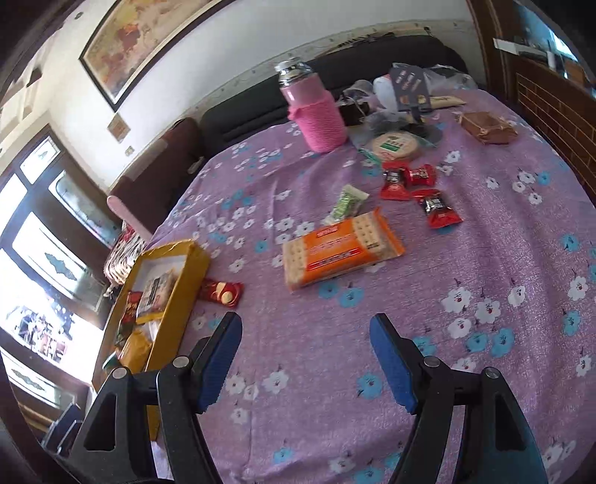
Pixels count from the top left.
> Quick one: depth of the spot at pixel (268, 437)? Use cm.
It's about 16.0 cm away.
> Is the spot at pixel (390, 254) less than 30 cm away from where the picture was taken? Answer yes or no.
Yes.
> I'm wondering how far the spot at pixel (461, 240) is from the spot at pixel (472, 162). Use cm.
I'd say 12.7 cm.
